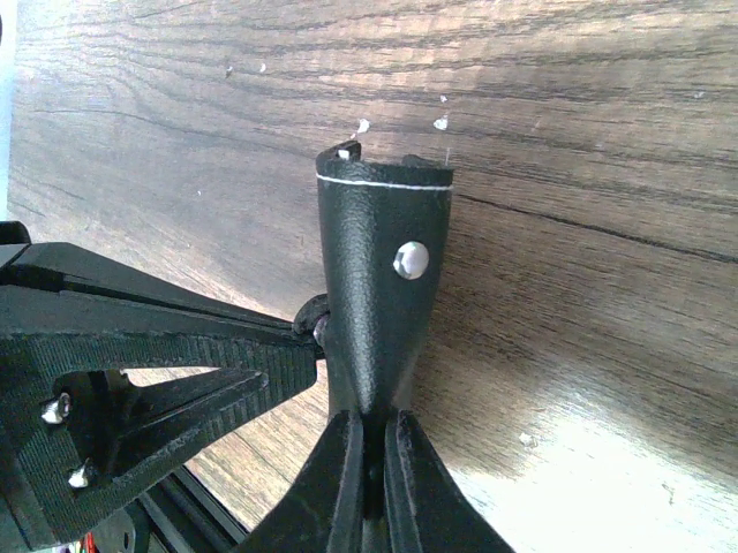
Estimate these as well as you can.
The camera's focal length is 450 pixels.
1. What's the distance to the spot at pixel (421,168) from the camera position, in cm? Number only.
7.3
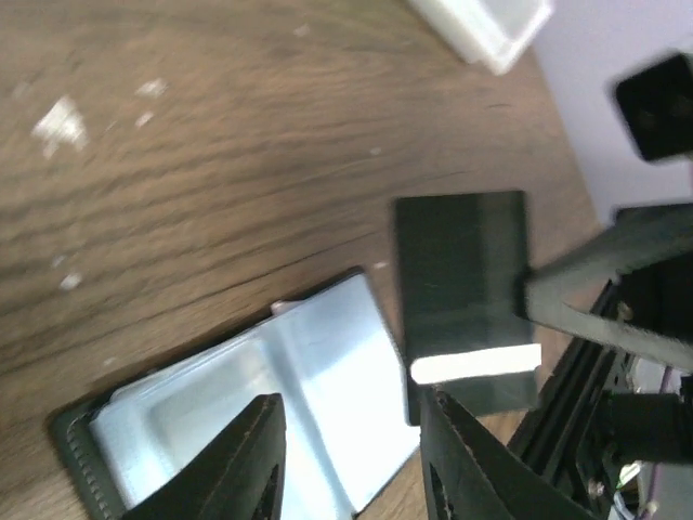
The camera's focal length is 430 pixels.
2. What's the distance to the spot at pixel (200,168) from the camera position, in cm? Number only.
18.9
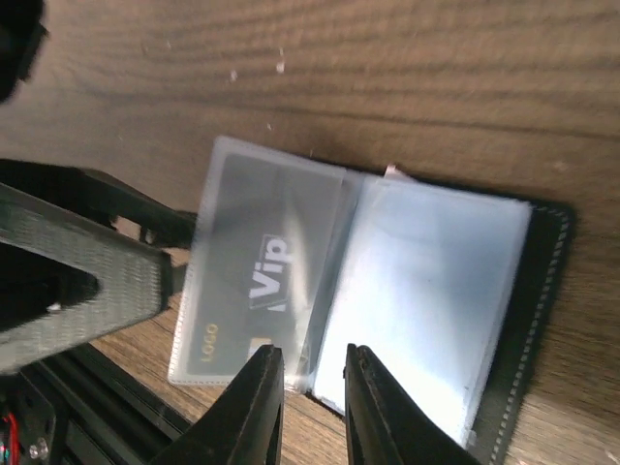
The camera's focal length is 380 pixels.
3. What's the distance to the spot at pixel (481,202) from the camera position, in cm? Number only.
12.6
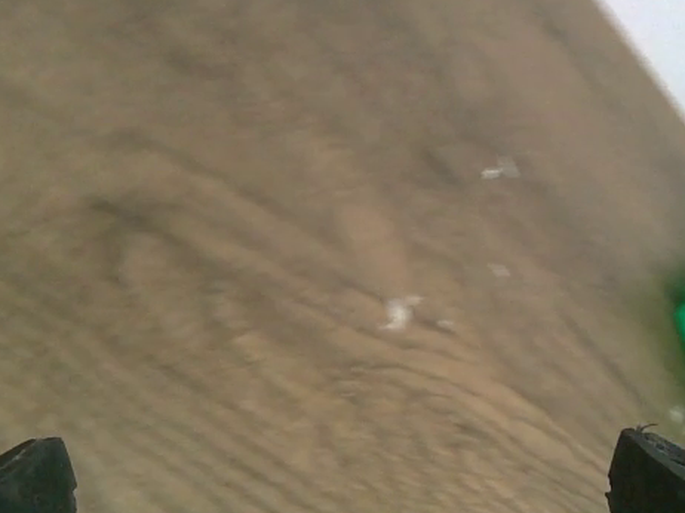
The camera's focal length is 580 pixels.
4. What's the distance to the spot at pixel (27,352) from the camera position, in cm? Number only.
19.4
